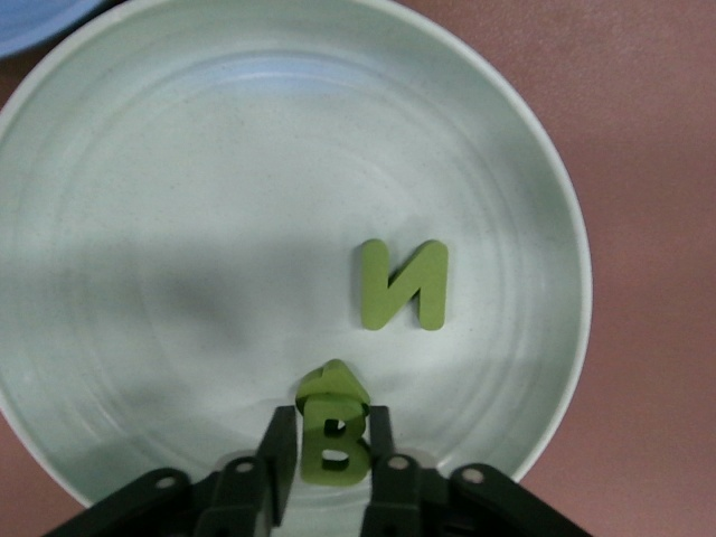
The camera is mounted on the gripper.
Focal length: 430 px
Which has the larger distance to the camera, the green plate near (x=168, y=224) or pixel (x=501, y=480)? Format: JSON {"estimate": "green plate near (x=168, y=224)"}
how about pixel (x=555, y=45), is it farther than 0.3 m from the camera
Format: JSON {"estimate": false}
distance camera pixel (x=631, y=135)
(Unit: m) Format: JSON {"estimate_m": 0.147}
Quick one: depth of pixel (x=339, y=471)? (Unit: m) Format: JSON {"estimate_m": 0.141}
